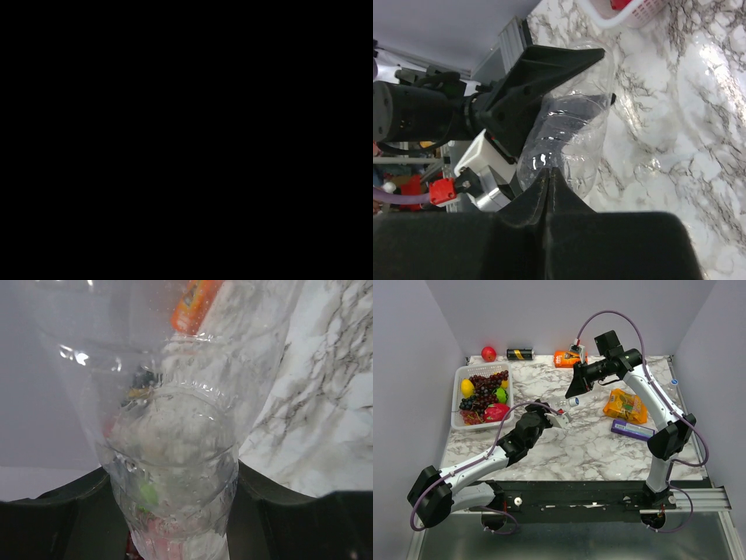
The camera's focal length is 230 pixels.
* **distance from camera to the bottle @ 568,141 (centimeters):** 18.1
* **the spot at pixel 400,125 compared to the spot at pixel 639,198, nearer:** spot at pixel 400,125
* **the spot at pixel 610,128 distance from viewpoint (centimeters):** 44.9
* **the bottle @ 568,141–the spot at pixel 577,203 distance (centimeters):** 9.8
